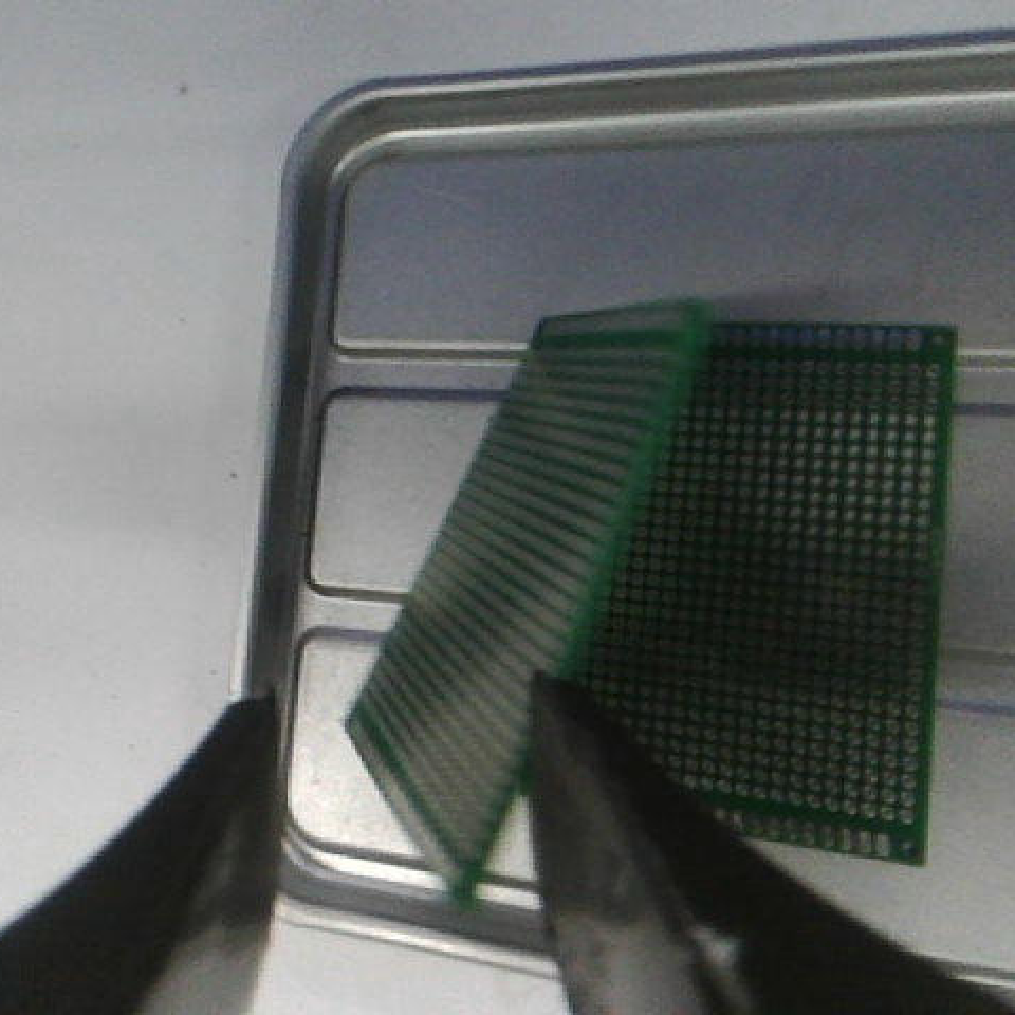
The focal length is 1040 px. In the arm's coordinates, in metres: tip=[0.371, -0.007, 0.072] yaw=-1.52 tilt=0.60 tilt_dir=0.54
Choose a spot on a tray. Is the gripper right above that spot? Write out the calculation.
Tray: pixel (825, 185)
Where the gripper would land: (468, 749)
Gap right in the image ~ 0.054 m
Gap up in the image ~ 0.087 m
Image right, in the arm's axes = (cos(yaw), sin(yaw)) = (cos(-1.52), sin(-1.52)) = (0.051, -0.999)
Image up, in the arm's axes = (-sin(yaw), cos(yaw)) = (0.999, 0.051)
Move = gap right * image right + gap up * image up = 0.054 * (0.051, -0.999) + 0.087 * (0.999, 0.051) = (0.090, -0.050) m
Target = tip + move = (0.371, -0.007) + (0.090, -0.050) = (0.461, -0.057) m
Length of the move = sqrt(0.090**2 + (-0.050)**2) = 0.103 m
Lined up (within 0.02 m)? 0.103 >= 0.02, so no
